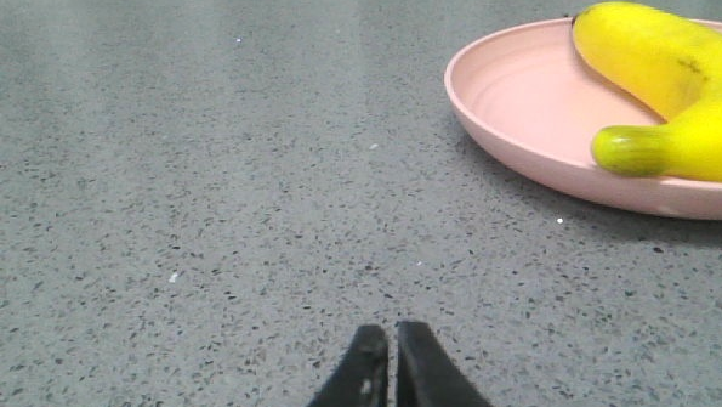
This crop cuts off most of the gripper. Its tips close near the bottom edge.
Distance the end effector must still advance to come level with the banana? Tell me briefly.
Roughly 14.4 centimetres ahead of the tips.
how far left or right do the fingers have to go to be in line with the banana
Tell me briefly.
12.8 centimetres right.
What does the arm have to do, in the gripper's frame, to bring its fingertips to the pink plate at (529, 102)? Reply in plain English.
7.8 centimetres right, 2.1 centimetres up and 22.3 centimetres forward in the gripper frame.
Would you say the end effector should go up or down, in its camera view, to point directly at the banana? Tell me briefly.
Up.
